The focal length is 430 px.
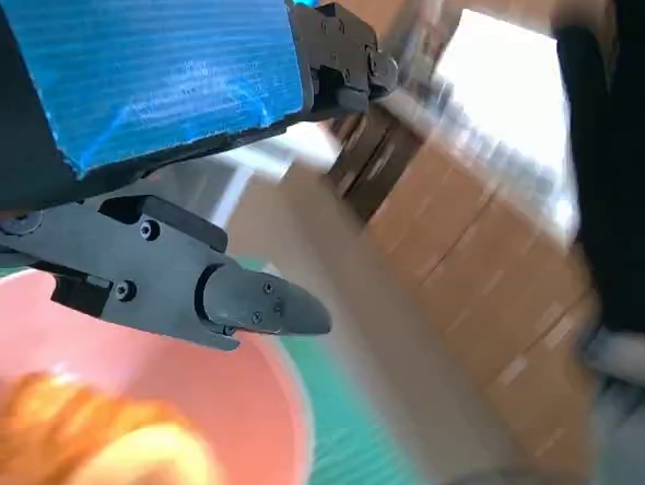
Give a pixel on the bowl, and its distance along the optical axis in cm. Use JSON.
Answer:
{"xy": [261, 389], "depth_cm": 28.0}

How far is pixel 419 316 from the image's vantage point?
236.2cm

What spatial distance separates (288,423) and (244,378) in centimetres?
4.2

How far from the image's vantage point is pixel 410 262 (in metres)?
2.446

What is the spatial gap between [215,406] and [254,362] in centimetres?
3.8

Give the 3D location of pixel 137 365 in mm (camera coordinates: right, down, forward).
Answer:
(-126, 84, 289)

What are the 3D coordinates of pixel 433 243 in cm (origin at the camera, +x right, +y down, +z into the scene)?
(60.8, 0.6, 237.0)

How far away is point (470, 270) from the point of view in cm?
220.0

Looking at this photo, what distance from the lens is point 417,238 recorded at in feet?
8.028

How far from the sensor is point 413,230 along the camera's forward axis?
246.7 cm

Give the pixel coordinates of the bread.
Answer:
[86, 445]

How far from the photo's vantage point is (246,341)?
29.2cm

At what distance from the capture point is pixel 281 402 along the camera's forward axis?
274 millimetres

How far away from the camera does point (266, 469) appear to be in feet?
0.813

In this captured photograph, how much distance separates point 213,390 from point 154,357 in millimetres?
47

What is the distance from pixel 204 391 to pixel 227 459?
1.83 inches
